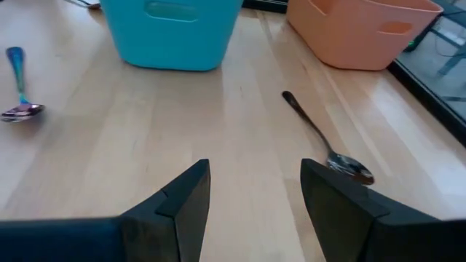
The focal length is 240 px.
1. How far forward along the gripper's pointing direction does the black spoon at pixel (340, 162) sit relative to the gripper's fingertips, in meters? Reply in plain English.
Ignoring sideways offset, the black spoon at pixel (340, 162) is ahead of the fingertips along the tool axis by 0.133 m.
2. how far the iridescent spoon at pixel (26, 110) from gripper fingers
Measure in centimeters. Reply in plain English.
Measured at the fingertips, my distance to the iridescent spoon at pixel (26, 110) is 25.8 cm.
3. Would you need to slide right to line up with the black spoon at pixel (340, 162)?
yes
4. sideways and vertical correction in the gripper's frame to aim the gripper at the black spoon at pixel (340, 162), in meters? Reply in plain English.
In the tool frame, pointing the fingers straight at the black spoon at pixel (340, 162) calls for a shift of 0.106 m right and 0.067 m down.
